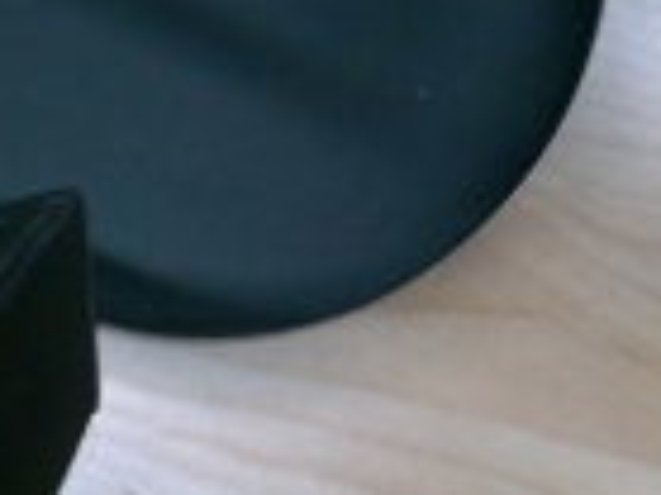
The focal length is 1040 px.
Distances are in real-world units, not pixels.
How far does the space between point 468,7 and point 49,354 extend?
14.4cm

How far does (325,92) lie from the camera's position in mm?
215

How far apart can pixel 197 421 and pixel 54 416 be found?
0.130m

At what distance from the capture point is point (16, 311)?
8.3 centimetres

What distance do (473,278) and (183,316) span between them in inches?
2.39

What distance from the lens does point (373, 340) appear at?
0.216 metres

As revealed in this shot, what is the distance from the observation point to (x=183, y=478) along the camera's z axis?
220mm

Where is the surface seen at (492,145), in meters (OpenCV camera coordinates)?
(0.033, -0.021, 0.211)

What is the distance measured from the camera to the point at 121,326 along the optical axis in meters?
0.218

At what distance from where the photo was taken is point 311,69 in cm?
21.5

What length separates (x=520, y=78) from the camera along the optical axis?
0.210 meters

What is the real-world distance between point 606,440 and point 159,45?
12.4 cm

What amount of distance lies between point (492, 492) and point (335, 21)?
10.2cm

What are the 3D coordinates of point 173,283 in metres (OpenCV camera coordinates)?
(-0.033, 0.007, 0.219)

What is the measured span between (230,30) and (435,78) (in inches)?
1.74

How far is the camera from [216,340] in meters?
0.219

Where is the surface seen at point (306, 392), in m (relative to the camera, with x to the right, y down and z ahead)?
(-0.005, 0.030, 0.217)

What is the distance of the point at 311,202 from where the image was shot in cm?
21.5
